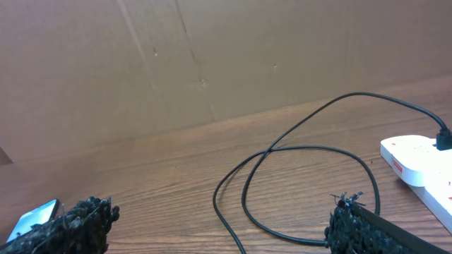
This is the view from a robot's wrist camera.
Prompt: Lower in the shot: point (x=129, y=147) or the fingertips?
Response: The fingertips are lower in the shot.

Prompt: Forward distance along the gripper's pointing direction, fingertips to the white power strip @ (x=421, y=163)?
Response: That'd be 15.0 cm.

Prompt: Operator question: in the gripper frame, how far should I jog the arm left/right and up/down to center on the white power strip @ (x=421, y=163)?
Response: Shift 22.7 cm right and 7.7 cm down.

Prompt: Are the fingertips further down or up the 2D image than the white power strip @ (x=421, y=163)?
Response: The fingertips are further down in the 2D image.

